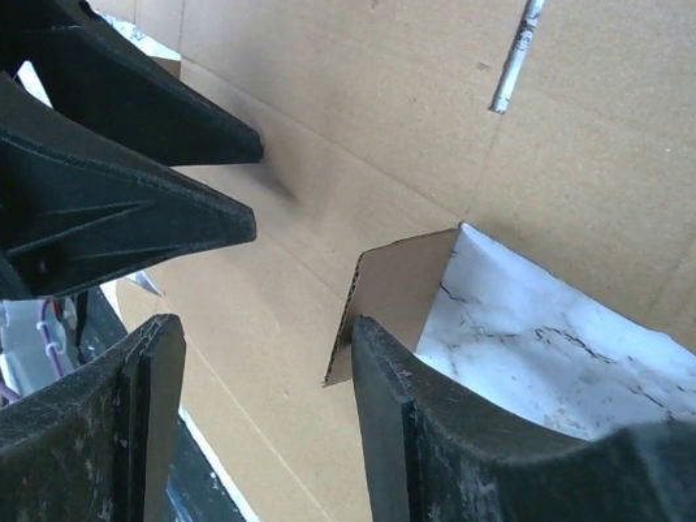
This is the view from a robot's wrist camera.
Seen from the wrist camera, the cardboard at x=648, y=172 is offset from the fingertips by 8.1 cm right.
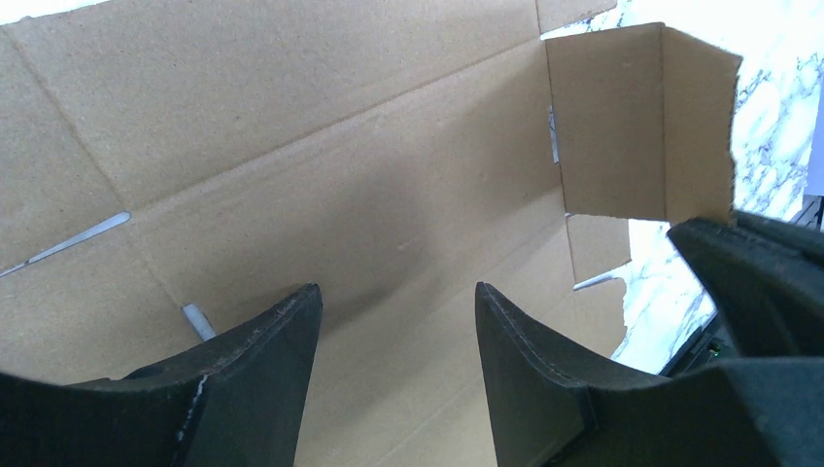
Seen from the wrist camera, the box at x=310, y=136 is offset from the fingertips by 2.8 cm left.
